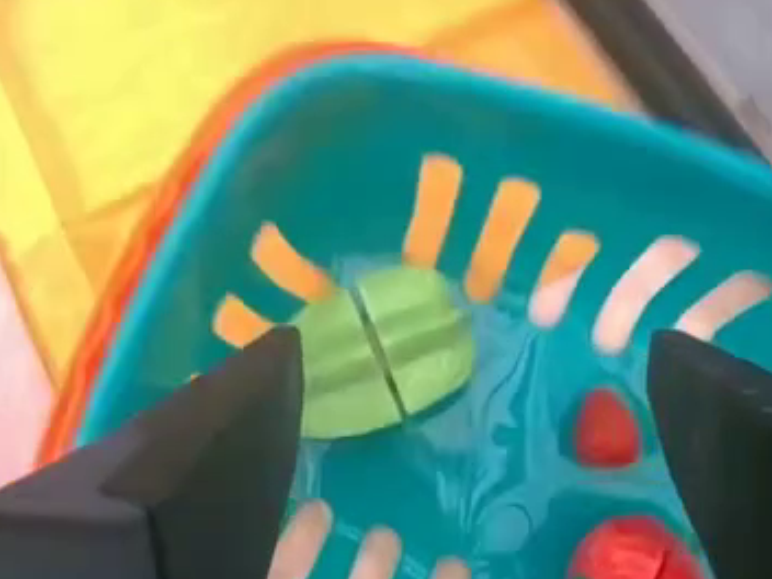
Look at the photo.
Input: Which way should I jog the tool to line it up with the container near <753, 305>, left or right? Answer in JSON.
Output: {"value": "right"}
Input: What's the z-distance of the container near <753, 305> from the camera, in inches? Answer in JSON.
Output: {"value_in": 9.4}
